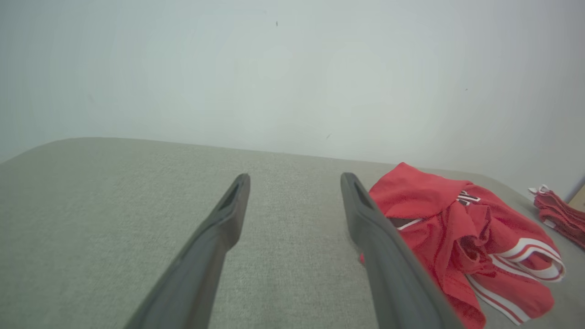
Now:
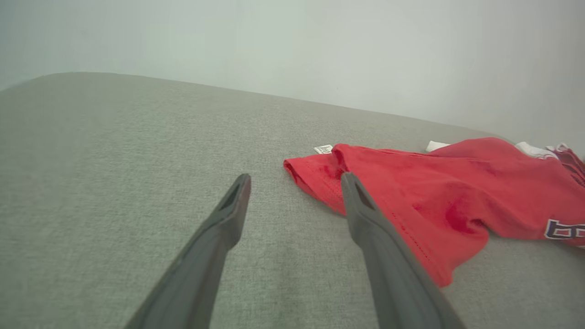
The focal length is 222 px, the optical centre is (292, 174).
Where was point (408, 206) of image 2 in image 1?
hidden
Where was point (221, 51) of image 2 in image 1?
[217, 111]
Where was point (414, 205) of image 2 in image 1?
hidden
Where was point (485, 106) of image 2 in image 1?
[468, 146]
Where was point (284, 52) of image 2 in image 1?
[276, 109]
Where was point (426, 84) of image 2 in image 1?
[409, 130]
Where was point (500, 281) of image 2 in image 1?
out of view
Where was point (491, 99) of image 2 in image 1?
[472, 139]
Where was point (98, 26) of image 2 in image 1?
[103, 93]
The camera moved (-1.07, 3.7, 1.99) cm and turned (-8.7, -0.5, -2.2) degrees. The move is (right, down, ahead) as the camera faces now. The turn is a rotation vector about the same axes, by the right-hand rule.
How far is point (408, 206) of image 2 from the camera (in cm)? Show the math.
In image 1: hidden, so can't triangulate
Estimated depth ≈ 18.8 cm
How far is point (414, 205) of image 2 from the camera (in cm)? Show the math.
In image 1: hidden, so can't triangulate
Estimated depth ≈ 19.7 cm
